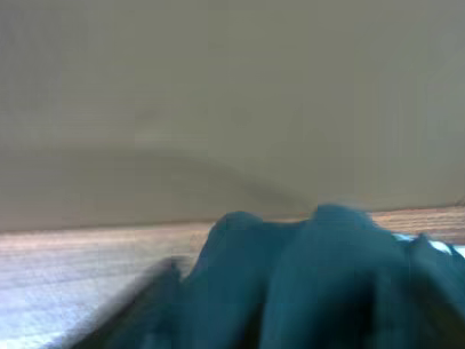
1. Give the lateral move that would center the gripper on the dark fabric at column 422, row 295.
1.1 inches to the right
